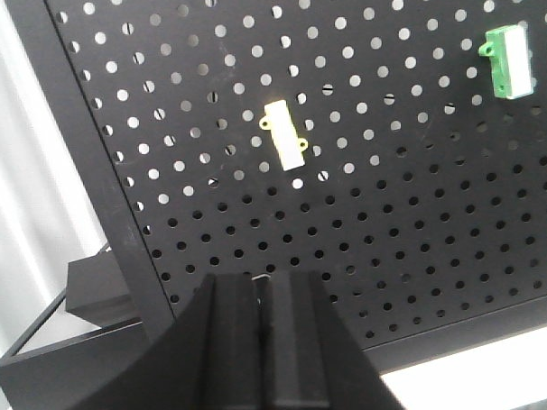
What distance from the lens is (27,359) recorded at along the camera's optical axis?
0.317 metres

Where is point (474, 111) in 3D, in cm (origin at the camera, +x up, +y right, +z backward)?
(5.3, 11.4, -25.5)

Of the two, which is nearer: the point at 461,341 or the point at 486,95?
the point at 486,95

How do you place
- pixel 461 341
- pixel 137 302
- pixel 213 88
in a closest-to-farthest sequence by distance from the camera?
pixel 213 88 → pixel 137 302 → pixel 461 341

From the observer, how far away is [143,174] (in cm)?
25.4

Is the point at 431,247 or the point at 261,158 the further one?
the point at 431,247

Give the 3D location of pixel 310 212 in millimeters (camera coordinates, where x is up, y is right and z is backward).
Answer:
(-4, 22, -266)

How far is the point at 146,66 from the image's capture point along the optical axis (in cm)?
23.8

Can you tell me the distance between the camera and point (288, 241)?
0.276 metres

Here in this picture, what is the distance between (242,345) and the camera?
85mm

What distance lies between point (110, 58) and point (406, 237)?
19.8cm

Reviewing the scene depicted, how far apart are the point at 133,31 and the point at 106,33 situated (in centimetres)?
1.4

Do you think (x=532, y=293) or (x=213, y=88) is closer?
(x=213, y=88)

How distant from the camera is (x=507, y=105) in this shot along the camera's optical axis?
25.6 centimetres

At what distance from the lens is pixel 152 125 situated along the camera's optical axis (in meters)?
0.247

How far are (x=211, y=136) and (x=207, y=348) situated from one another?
18.3 centimetres

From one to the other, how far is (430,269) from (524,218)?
0.064 m

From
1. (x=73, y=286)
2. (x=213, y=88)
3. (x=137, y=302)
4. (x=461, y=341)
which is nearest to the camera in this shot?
(x=213, y=88)

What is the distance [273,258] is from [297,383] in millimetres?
200

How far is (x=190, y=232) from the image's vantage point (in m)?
0.265

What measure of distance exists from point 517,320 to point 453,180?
10.6 cm

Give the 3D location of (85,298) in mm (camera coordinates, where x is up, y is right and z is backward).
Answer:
(-68, -137, -325)

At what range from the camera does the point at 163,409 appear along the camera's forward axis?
0.061 m
